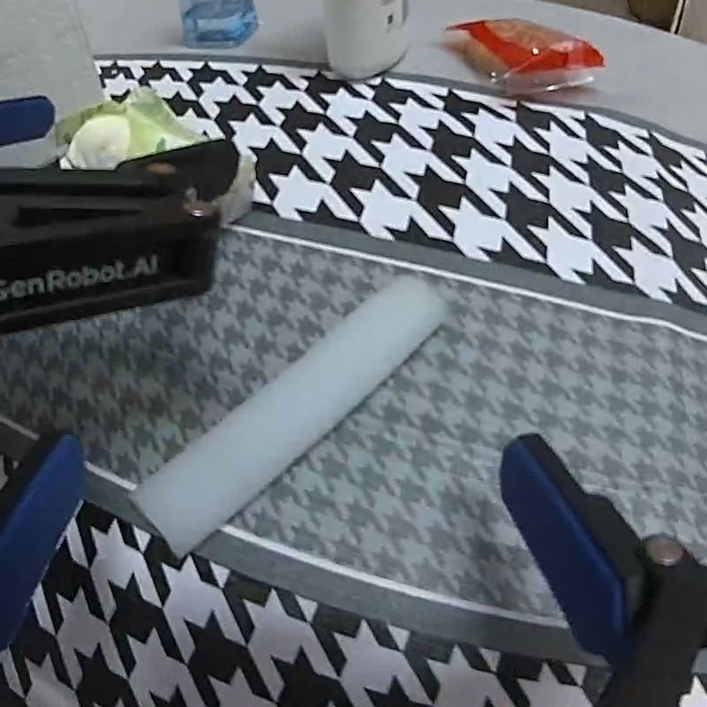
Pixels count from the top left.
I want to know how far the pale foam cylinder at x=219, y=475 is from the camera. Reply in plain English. Somewhere near 135 mm.
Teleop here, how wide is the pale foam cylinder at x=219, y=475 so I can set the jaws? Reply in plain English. I'd put it at 21 mm.
